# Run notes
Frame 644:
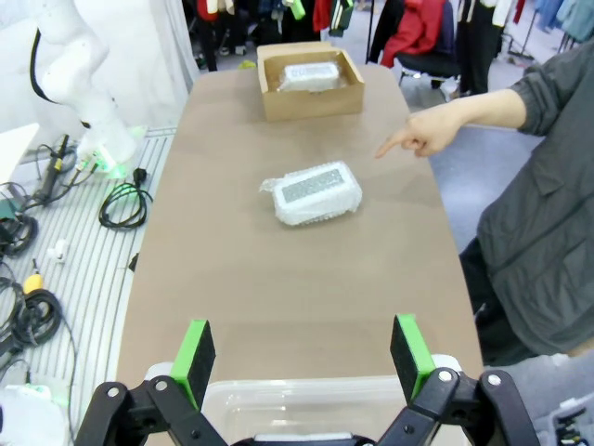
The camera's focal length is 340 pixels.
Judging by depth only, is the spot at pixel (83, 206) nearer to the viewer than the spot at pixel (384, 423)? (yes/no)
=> No
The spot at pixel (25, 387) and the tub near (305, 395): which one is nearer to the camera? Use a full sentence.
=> In this photo, of the spot at pixel (25, 387) and the tub near (305, 395), the one closer to the camera is the tub near (305, 395).
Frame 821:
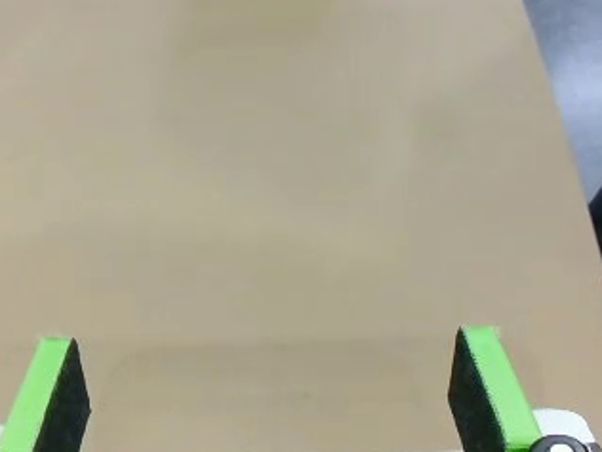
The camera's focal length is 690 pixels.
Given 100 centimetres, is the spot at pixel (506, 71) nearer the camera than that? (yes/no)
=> Yes
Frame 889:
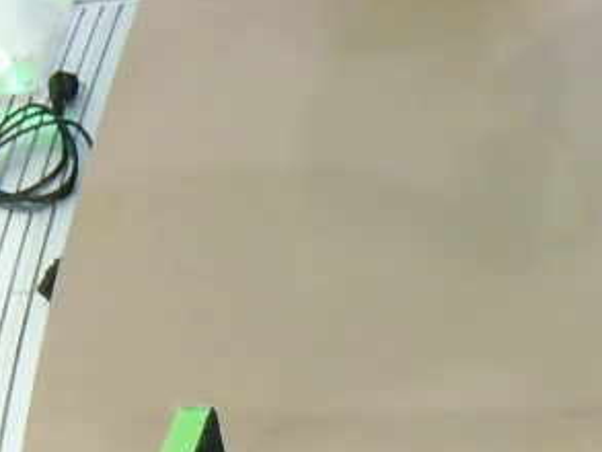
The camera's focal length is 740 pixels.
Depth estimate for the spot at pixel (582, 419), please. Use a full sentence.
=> The spot at pixel (582, 419) sits 49.0 centimetres from the camera.
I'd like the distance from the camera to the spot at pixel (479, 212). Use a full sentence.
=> The camera is separated from the spot at pixel (479, 212) by 59.8 centimetres.
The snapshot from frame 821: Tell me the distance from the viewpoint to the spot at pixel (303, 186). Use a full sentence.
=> The photo places the spot at pixel (303, 186) at a depth of 59.8 centimetres.
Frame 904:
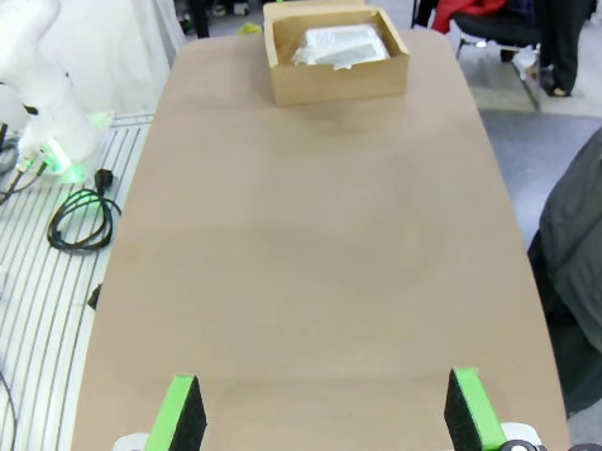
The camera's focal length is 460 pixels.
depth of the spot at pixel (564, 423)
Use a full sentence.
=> The spot at pixel (564, 423) is at a depth of 44.1 centimetres.
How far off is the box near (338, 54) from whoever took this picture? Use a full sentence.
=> From the viewpoint of this photo, the box near (338, 54) is 83.2 centimetres away.
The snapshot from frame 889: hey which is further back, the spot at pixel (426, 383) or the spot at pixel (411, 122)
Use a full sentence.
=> From the camera's viewpoint, the farther of the spot at pixel (426, 383) and the spot at pixel (411, 122) is the spot at pixel (411, 122).
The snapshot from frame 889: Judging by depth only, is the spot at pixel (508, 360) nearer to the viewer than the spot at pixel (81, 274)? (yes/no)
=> Yes
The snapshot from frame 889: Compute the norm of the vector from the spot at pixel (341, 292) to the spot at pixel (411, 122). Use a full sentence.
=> As the crow flies, the spot at pixel (341, 292) to the spot at pixel (411, 122) is 17.9 centimetres.
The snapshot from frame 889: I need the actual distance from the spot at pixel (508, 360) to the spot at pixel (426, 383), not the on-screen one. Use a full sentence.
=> Measured point to point, the spot at pixel (508, 360) and the spot at pixel (426, 383) are 6.3 centimetres apart.
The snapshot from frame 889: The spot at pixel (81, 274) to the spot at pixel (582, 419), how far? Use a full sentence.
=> The spot at pixel (582, 419) lies at a distance from the spot at pixel (81, 274) of about 42.2 centimetres.
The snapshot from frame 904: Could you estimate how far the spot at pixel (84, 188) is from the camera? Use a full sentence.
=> The scene depth at the spot at pixel (84, 188) is 86.8 centimetres.
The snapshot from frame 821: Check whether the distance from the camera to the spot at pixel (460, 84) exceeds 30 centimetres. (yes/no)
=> Yes
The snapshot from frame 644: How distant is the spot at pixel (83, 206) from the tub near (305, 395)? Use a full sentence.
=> A straight line from the tub near (305, 395) to the spot at pixel (83, 206) would be 83.7 centimetres long.
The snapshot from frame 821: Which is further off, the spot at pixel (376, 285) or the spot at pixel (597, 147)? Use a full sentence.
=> Measured from the camera, the farther of the spot at pixel (376, 285) and the spot at pixel (597, 147) is the spot at pixel (597, 147).
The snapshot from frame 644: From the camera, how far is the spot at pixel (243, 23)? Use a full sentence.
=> The photo places the spot at pixel (243, 23) at a depth of 251.8 centimetres.
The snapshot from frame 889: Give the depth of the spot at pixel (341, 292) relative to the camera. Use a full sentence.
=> The distance from the camera to the spot at pixel (341, 292) comes out to 57.8 centimetres.
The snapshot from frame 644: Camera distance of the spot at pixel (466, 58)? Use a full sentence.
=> The camera is separated from the spot at pixel (466, 58) by 199.3 centimetres.
